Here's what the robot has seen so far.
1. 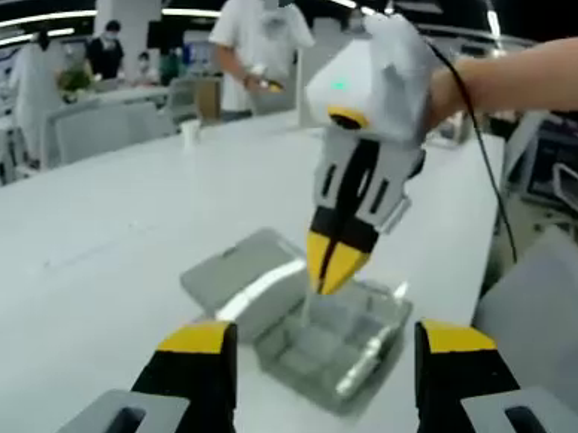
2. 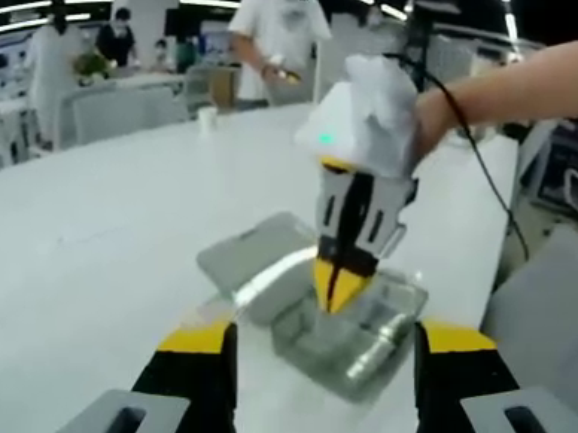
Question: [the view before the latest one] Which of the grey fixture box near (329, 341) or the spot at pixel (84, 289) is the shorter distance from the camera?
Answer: the grey fixture box near (329, 341)

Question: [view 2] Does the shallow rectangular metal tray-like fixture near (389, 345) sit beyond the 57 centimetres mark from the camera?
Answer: no

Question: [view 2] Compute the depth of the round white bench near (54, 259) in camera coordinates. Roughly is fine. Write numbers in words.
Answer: forty-two centimetres

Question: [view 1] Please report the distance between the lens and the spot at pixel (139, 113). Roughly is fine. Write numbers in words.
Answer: one hundred fourteen centimetres

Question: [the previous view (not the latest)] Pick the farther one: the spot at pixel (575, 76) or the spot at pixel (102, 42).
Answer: the spot at pixel (102, 42)

